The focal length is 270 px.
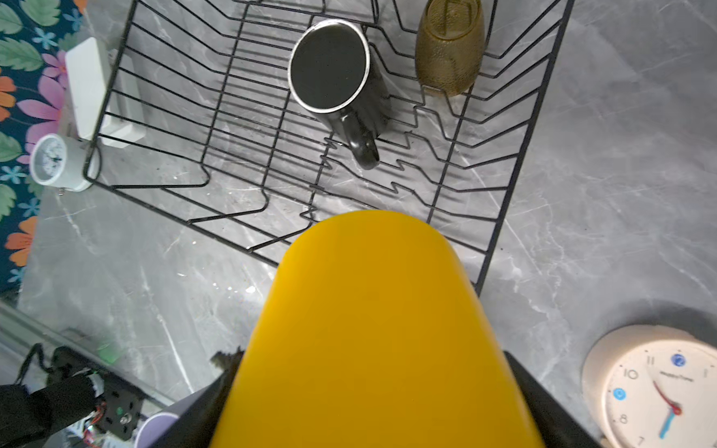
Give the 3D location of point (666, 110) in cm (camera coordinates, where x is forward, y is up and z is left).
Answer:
(26.3, 11.1, -32.2)

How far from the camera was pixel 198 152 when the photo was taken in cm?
43.5

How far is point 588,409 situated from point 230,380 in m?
0.375

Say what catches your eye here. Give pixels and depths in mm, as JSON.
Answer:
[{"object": "small white alarm clock", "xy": [55, 162], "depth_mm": 470}, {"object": "flat white box", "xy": [86, 82], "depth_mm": 431}]

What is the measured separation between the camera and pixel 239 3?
41.6 centimetres

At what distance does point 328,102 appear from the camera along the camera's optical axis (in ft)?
0.780

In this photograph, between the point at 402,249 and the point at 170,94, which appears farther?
the point at 170,94

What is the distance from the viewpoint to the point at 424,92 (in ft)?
1.040

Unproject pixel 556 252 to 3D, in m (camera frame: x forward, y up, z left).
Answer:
(0.293, -0.030, -0.220)

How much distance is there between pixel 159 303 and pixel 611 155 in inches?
25.24

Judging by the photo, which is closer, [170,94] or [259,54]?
[259,54]

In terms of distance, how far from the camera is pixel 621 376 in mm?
251

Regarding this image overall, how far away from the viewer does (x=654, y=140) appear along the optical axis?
26.6 cm

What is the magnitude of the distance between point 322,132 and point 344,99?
0.470 ft

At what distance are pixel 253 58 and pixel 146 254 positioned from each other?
0.340 m

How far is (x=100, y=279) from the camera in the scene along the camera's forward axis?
1.622ft

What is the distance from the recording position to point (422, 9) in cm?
33.5

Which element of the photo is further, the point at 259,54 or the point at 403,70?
the point at 259,54
